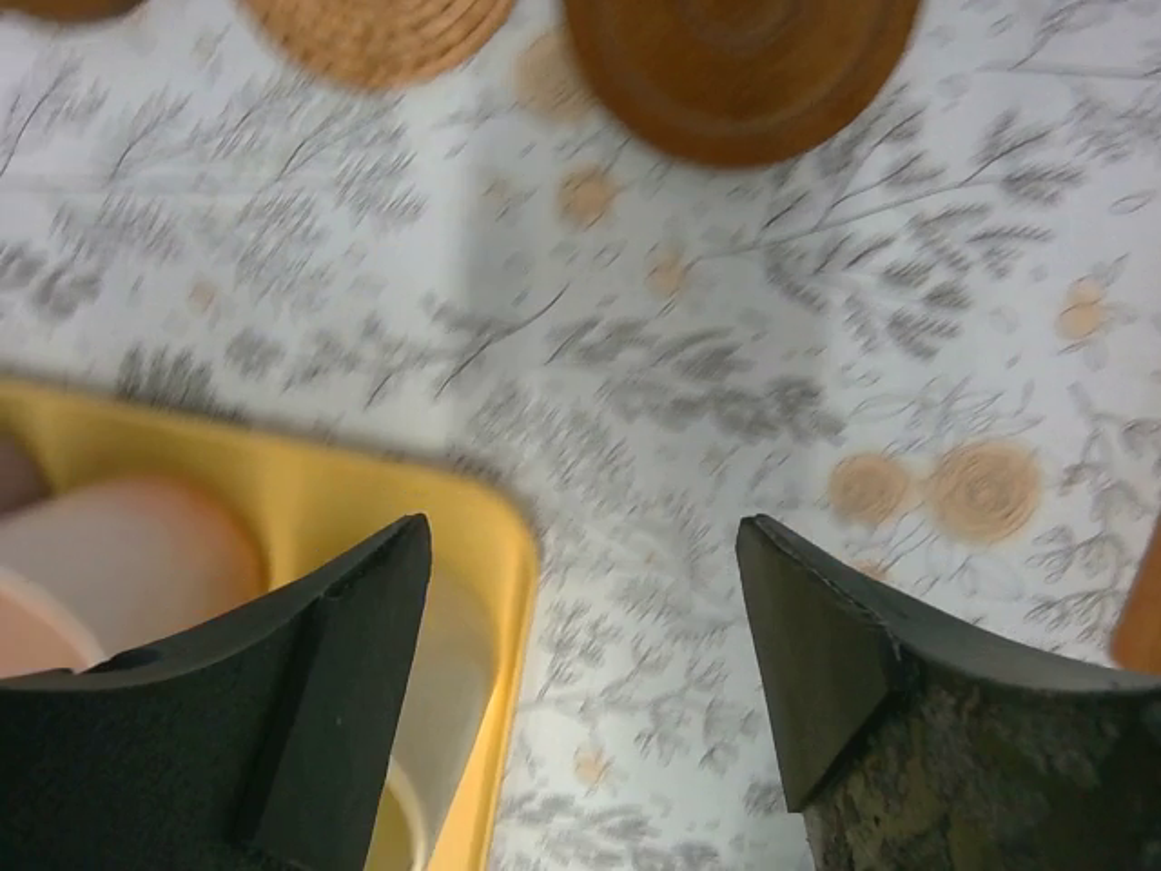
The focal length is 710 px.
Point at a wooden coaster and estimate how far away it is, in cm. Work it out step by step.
Location: (728, 82)
Endpoints: (592, 83), (882, 83)
Size in pixels = 882 − 592 = 290 px
Physical size ≈ 8.8 cm
Distance = focal length × physical size ÷ size in pixels = 710 × 8.8 ÷ 290 = 21.5 cm
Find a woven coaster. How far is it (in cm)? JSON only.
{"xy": [365, 44], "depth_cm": 22.7}
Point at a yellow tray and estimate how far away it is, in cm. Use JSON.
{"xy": [312, 499], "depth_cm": 27.3}
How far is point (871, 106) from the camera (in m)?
0.22
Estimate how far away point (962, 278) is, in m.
0.23
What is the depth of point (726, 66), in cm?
21.7
